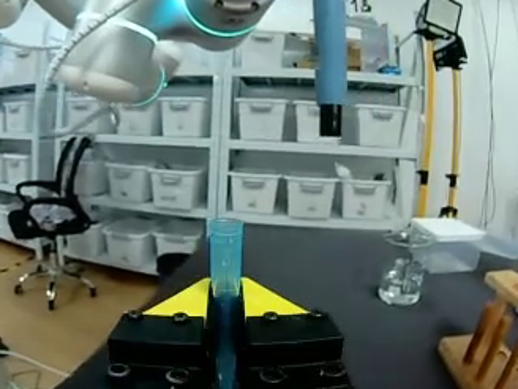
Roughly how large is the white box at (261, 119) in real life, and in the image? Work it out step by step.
Real span ≈ 24.9 cm
Endpoints: (239, 119), (283, 119)
Apparent span = 283 - 239 = 44 px
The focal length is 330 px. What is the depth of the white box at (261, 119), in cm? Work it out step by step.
Distance from the camera = focal length * real span / apparent span = 330 * 24.9 / 44 = 186.8 cm
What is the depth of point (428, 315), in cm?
31.4
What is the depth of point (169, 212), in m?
1.96
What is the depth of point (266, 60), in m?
1.86
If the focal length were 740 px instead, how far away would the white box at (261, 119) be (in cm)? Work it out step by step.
Distance from the camera = focal length * real span / apparent span = 740 * 24.9 / 44 = 418.8 cm
